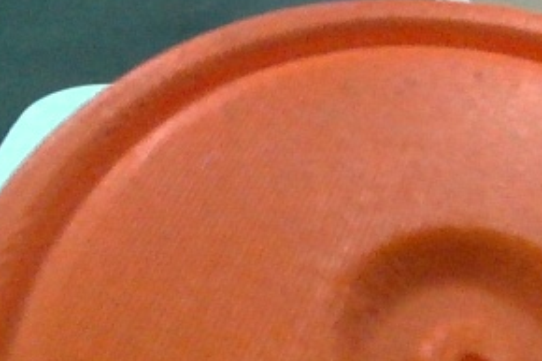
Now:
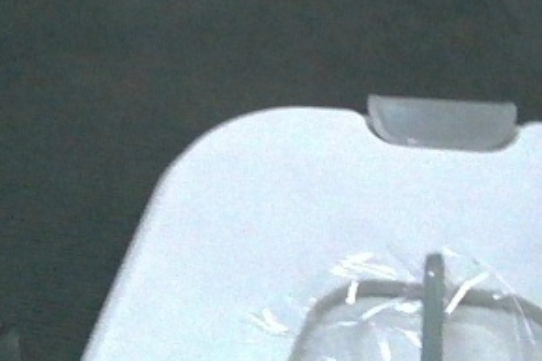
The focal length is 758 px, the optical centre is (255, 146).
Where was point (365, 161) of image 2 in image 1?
hidden
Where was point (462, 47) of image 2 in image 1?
hidden
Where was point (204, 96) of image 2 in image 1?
[42, 88]
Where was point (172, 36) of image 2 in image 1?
[21, 59]
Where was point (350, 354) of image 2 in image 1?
hidden
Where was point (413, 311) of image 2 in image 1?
hidden
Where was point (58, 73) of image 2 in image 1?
out of view
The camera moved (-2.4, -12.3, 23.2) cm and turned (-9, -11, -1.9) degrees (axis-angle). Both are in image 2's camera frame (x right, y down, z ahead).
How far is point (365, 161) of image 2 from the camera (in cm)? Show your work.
Same point in image 1: hidden, so can't triangulate
Depth ~ 32.0 cm
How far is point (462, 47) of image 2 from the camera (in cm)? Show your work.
Same point in image 1: hidden, so can't triangulate
Depth ~ 40.8 cm
